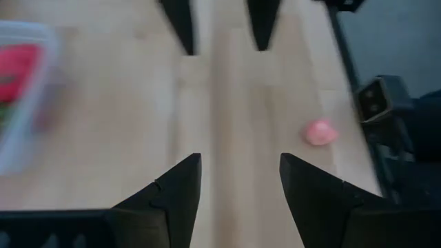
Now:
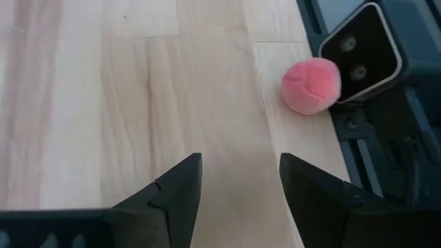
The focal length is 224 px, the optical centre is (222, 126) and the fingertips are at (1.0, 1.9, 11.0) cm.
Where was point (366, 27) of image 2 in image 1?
[377, 87]
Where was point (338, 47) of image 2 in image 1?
[365, 95]
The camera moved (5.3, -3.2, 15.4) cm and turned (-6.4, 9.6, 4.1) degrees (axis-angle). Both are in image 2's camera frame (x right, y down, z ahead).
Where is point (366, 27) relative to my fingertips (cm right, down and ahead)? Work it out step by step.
Match in image 1: (377, 87)
Lens distortion: small, but the shift is too small to rely on once the turn is undone
Depth by eye ≈ 11.2 cm
Right of the camera = (x - centre x) · depth / focal length = (366 - 222) · 11.2 / 224 = 7.2 cm
Down from the camera = (y - centre y) · depth / focal length = (27 - 126) · 11.2 / 224 = -5.0 cm
From the fingertips = (right, down, depth) - fingertips = (7.2, -5.0, 11.2) - (1.0, 1.9, 11.0) = (6.2, -6.9, 0.2) cm
Between the fingers? no
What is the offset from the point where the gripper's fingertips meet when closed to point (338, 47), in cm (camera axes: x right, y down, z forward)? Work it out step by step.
Match in image 1: (365, 95)
Lens distortion: small, but the shift is too small to rely on once the turn is undone
Depth by eye ≈ 12.9 cm
Right of the camera = (x - centre x) · depth / focal length = (338 - 222) · 12.9 / 224 = 6.7 cm
Down from the camera = (y - centre y) · depth / focal length = (47 - 126) · 12.9 / 224 = -4.5 cm
From the fingertips = (right, down, depth) - fingertips = (6.7, -4.5, 12.9) - (1.0, 1.9, 11.0) = (5.7, -6.4, 1.9) cm
Between the fingers? no
